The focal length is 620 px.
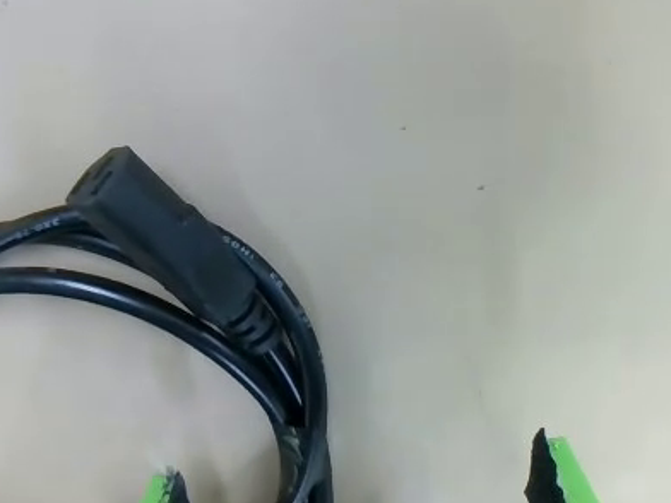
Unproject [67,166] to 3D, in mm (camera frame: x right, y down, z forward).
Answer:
(-70, -23, 152)

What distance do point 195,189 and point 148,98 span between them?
0.087 ft

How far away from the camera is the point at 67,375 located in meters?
0.167

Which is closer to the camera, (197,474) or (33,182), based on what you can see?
(33,182)

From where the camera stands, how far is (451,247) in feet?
0.540

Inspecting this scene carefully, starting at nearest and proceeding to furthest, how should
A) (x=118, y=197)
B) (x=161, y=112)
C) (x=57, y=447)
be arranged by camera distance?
(x=118, y=197) < (x=161, y=112) < (x=57, y=447)

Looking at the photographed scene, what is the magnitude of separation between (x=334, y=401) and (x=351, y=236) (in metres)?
0.048

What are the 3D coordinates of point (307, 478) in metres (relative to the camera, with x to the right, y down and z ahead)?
(-0.008, 0.061, 0.160)

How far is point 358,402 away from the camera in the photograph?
175 mm

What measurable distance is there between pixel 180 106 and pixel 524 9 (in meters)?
0.091

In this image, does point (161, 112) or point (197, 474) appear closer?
point (161, 112)

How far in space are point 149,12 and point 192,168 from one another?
0.042 metres

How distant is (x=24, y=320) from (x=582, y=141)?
163 millimetres

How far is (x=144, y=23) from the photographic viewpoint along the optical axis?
0.144 meters

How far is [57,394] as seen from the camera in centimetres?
16.8

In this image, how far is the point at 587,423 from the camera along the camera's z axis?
183 mm

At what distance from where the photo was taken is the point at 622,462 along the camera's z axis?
0.619 ft

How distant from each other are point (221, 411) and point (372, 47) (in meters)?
0.108

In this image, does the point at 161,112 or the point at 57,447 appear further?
the point at 57,447

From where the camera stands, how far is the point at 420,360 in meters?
0.173

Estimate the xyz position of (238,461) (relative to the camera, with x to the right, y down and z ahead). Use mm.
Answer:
(-30, 62, 177)

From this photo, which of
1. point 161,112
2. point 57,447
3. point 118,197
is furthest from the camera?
point 57,447

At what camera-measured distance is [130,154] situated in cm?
12.1
